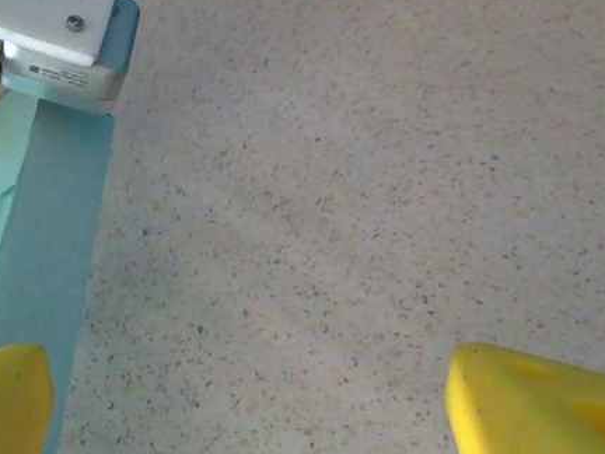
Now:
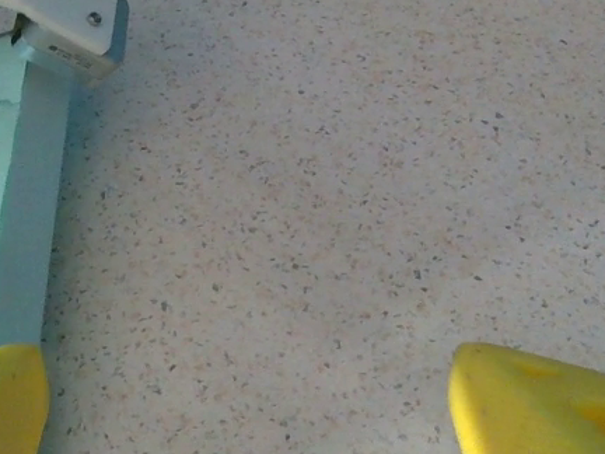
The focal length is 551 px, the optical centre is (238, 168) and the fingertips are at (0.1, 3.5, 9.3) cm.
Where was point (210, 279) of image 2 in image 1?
[241, 305]
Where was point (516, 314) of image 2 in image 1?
[514, 334]
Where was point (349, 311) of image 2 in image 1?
[364, 333]
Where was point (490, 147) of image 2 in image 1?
[488, 186]
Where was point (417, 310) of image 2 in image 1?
[425, 331]
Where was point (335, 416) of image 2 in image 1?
[354, 426]
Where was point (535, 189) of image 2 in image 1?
[529, 223]
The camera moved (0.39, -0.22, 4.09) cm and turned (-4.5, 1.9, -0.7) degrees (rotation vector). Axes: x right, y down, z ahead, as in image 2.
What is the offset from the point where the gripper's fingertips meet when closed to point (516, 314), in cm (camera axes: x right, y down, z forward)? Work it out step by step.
In image 1: (514, 334)
Lens distortion: small
With the camera's turn undone = (514, 334) rotated by (4.5, -1.9, 0.7) degrees = (485, 289)
Parallax in x = 485 - 516 = -31 px
Pixels from centre = 485 - 238 = 247 px
Depth = (focal length * move right - pixels from centre * move ahead) / parallax = (551 * 0.39 - 247 * 4.09) / (-31) = (214.89 - 1010.23) / (-31) = -795.34 / (-31) = 25.7 cm
Right of the camera = (x - centre x) * depth / focal length = (516 - 238) * 25.7 / 551 = 13.0 cm
Down from the camera = (y - centre y) * depth / focal length = (314 - 168) * 25.7 / 551 = 6.8 cm
Offset = (right, down, depth) - fingertips = (13.0, 6.8, 25.7) - (0.1, 3.5, 9.3) = (12.9, 3.3, 16.4) cm
Is that point where the fingertips would close? no
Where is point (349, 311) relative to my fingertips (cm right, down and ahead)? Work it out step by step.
In image 1: (364, 333)
Lens distortion: small
With the camera's turn undone = (364, 333) rotated by (4.5, -1.9, 0.7) degrees = (341, 287)
Parallax in y = 287 - 311 = -24 px
Pixels from centre = 287 - 168 = 119 px
Depth = (focal length * move down - pixels from centre * move ahead) / parallax = (551 * (-0.22) - 119 * 4.09) / (-24) = (-121.22 - 486.71) / (-24) = -607.93 / (-24) = 25.3 cm
Right of the camera = (x - centre x) * depth / focal length = (349 - 238) * 25.3 / 551 = 5.1 cm
Down from the camera = (y - centre y) * depth / focal length = (311 - 168) * 25.3 / 551 = 6.6 cm
Offset = (right, down, depth) - fingertips = (5.1, 6.6, 25.3) - (0.1, 3.5, 9.3) = (5.0, 3.1, 16.0) cm
Is that point where the fingertips would close? no
